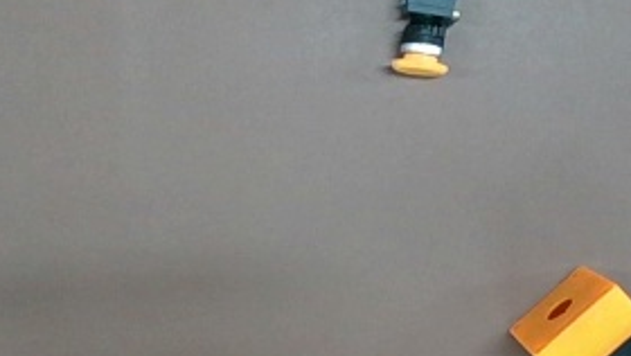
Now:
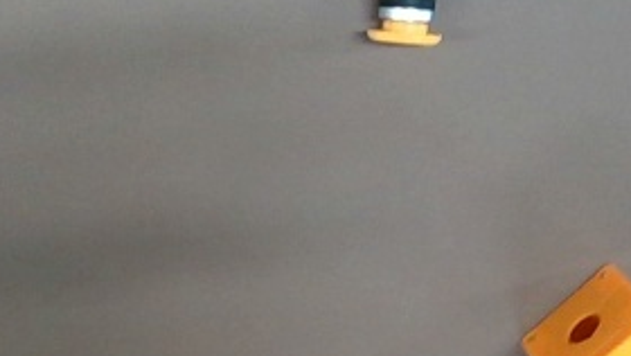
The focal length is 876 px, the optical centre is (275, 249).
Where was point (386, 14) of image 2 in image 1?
[406, 48]
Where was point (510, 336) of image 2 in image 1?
[500, 325]
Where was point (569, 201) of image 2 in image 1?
[547, 211]
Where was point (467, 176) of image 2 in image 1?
[466, 185]
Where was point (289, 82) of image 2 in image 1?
[329, 101]
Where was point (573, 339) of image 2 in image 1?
[551, 317]
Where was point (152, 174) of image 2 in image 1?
[215, 169]
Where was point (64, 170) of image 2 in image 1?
[145, 161]
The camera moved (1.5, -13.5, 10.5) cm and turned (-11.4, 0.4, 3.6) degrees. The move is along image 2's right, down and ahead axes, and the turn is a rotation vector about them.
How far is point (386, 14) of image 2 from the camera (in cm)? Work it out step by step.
Match in image 1: (406, 48)
Lens distortion: small
Without the rotation = (406, 48) rotated by (11.4, -0.4, -3.6) degrees = (389, -155)
Disparity in y = -155 - 14 = -169 px
Pixels from centre = -155 - 249 = -404 px
Depth = (focal length * move down - pixels from centre * move ahead) / disparity = (876 * (-13.5) - (-404) * 10.5) / (-169) = (-11826 - (-4242)) / (-169) = -7584 / (-169) = 44.9 cm
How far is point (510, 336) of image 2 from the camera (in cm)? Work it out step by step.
Match in image 1: (500, 325)
Lens distortion: small
Without the rotation = (500, 325) rotated by (11.4, -0.4, -3.6) degrees = (493, 136)
Disparity in y = 136 - 336 = -200 px
Pixels from centre = 136 - 249 = -113 px
Depth = (focal length * move down - pixels from centre * move ahead) / disparity = (876 * (-13.5) - (-113) * 10.5) / (-200) = (-11826 - (-1186.5)) / (-200) = -10639.5 / (-200) = 53.2 cm
